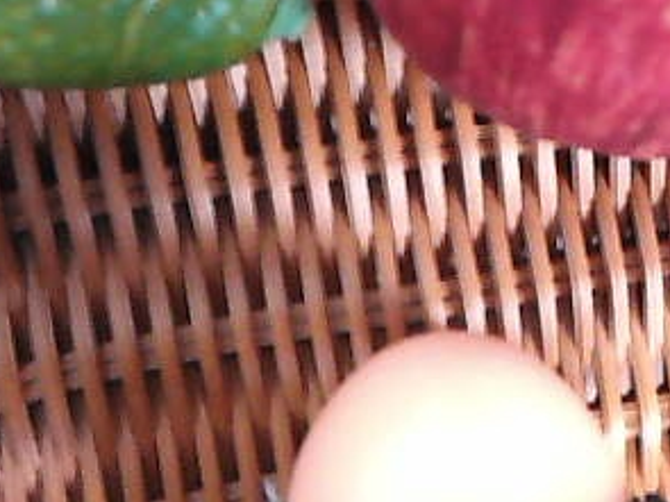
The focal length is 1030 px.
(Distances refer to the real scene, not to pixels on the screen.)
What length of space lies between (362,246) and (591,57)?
2.60 inches

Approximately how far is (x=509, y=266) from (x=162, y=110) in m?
0.051

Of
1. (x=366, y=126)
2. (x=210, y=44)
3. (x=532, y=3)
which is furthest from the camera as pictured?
(x=366, y=126)

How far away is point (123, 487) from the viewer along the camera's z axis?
5.92 inches

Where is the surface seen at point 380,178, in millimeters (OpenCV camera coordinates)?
(6, -10, 143)

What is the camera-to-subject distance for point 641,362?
5.70 inches

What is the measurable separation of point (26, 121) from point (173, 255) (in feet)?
0.082

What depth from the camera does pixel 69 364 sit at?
146 mm

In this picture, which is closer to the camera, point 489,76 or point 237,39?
point 489,76

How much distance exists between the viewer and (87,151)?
0.473ft

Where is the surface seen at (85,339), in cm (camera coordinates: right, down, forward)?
(-3.3, 1.2, 14.5)

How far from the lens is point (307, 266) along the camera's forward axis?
0.468 ft

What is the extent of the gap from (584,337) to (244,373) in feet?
0.158

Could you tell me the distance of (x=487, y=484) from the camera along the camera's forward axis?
4.27 inches

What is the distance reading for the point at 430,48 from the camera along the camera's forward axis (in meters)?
0.095

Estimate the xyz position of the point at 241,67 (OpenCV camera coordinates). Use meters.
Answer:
(-0.012, -0.025, 0.142)

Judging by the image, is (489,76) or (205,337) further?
(205,337)

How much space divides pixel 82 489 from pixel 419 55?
0.277 ft

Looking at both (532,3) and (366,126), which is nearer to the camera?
(532,3)

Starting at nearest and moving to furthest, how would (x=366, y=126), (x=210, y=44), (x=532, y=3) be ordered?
1. (x=532, y=3)
2. (x=210, y=44)
3. (x=366, y=126)

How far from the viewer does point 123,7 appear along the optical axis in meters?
0.103

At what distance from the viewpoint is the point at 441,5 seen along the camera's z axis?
0.086 meters

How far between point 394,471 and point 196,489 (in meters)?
0.050
